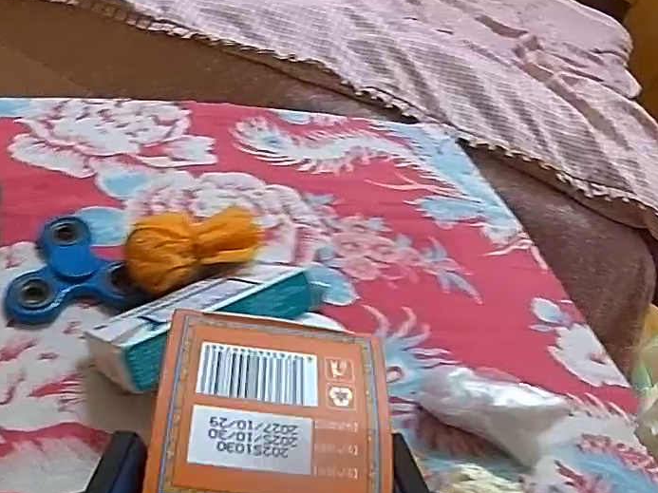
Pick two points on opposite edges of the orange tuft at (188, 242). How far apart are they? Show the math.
True size: about 6.7 cm
Edges: (124, 266), (255, 218)
Size in the image = sqrt((255 - 124)^2 + (266 - 218)^2) = 140 px
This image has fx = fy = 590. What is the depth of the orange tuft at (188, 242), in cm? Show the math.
Distance from the camera = focal length * true size / size in the image = 590 * 6.7 / 140 = 28.2 cm
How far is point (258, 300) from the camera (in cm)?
23.7
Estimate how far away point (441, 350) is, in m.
0.306
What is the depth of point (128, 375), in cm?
20.8
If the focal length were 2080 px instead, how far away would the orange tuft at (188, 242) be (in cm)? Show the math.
Distance from the camera = focal length * true size / size in the image = 2080 * 6.7 / 140 = 99.5 cm
